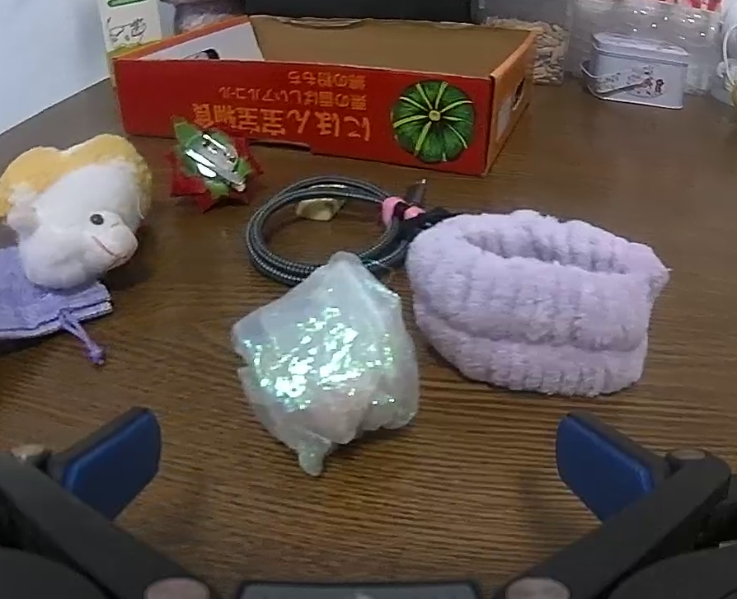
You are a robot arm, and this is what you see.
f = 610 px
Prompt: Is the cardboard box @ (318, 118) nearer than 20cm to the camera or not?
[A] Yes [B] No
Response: [B]

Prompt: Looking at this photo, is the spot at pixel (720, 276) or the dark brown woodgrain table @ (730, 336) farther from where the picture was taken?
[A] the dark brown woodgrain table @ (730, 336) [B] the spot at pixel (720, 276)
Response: [B]

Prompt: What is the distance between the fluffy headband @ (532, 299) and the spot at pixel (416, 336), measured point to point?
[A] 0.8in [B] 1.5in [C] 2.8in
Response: [C]

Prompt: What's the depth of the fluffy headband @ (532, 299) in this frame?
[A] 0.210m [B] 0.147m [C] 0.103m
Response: [A]

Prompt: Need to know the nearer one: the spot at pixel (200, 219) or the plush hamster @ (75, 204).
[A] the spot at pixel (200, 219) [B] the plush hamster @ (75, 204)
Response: [B]

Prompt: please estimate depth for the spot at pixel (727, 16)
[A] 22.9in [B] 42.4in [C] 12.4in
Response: [A]

